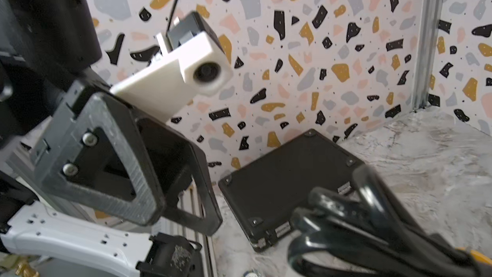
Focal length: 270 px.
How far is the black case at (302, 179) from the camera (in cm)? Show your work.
Actual span ≈ 29.2 cm
Opposite edges: (236, 218), (349, 153)
Apparent span = √((349 − 236)² + (218 − 153)²) = 130 px
Depth = focal length × actual span ÷ apparent span = 270 × 29.2 ÷ 130 = 60.6 cm
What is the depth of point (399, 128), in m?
0.74
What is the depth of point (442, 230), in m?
0.50
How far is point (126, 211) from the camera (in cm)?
15.1
